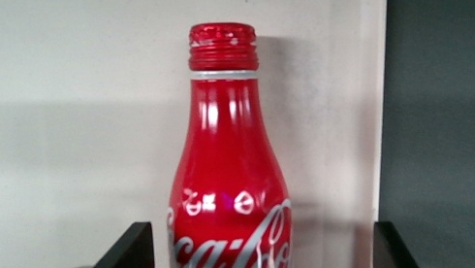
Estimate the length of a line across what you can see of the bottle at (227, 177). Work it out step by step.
Physical size ≈ 4.2 cm
Edge pixels: (175, 178), (283, 177)
Apparent size = sqrt((283 - 175)^2 + (178 - 177)^2) = 108 px
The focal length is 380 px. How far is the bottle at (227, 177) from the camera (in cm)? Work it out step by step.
Distance from the camera = focal length * physical size / apparent size = 380 * 4.2 / 108 = 14.8 cm
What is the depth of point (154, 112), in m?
0.185
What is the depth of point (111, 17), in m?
0.182
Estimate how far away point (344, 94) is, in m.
0.183
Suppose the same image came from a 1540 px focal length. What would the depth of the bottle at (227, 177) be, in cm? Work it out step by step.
Distance from the camera = focal length * physical size / apparent size = 1540 * 4.2 / 108 = 59.9 cm
